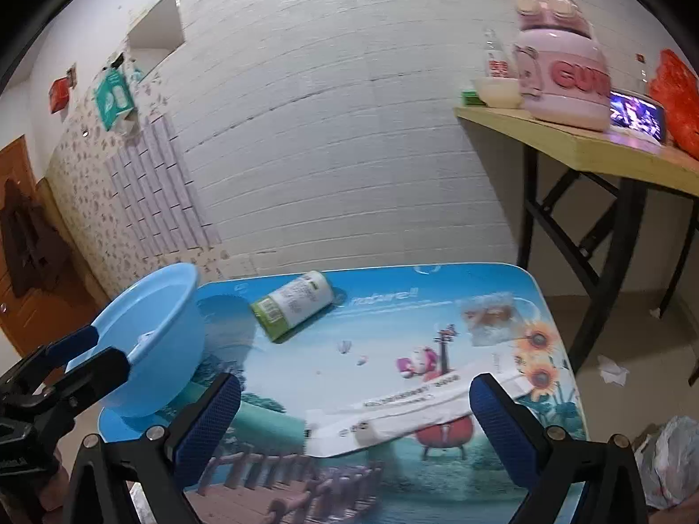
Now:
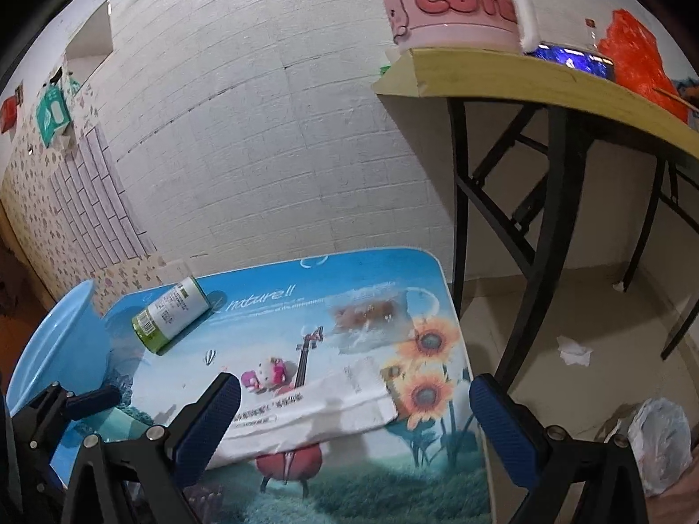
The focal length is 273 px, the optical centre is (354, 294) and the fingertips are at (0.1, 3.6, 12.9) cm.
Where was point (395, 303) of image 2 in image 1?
[511, 309]
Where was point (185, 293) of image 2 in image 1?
[314, 286]
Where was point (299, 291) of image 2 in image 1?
[423, 293]
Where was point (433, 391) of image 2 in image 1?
[545, 375]
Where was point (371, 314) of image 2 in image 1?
[500, 316]
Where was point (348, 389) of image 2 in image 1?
[494, 370]
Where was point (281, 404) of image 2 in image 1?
[439, 384]
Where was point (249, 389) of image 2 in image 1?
[404, 373]
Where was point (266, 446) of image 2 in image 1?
[433, 418]
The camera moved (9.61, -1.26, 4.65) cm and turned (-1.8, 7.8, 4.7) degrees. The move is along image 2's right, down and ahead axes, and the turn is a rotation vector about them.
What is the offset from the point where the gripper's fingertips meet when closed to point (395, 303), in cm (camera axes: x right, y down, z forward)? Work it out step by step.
In image 1: (511, 309)
Lens distortion: too large to triangulate
Depth by eye ≈ 24.3 cm
Right of the camera = (x − centre x) × depth ÷ focal length = (395 − 354) × 24.3 ÷ 273 = 3.6 cm
Down from the camera = (y − centre y) × depth ÷ focal length = (303 − 294) × 24.3 ÷ 273 = 0.8 cm
Offset = (right, down, depth) − fingertips = (3.6, 0.8, 24.3) − (0.1, 3.6, 12.9) = (3.5, -2.8, 11.4) cm
If I closed now, would that point be between the fingertips? no
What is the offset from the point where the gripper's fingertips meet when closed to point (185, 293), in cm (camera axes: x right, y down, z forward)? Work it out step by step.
In image 1: (314, 286)
Lens distortion: too large to triangulate
Depth by eye ≈ 25.6 cm
Right of the camera ≈ -18.5 cm
Down from the camera ≈ -0.1 cm
Offset = (right, down, depth) − fingertips = (-18.5, -0.1, 25.6) − (0.1, 3.6, 12.9) = (-18.6, -3.7, 12.7) cm
If I closed now, would that point be between the fingertips? no
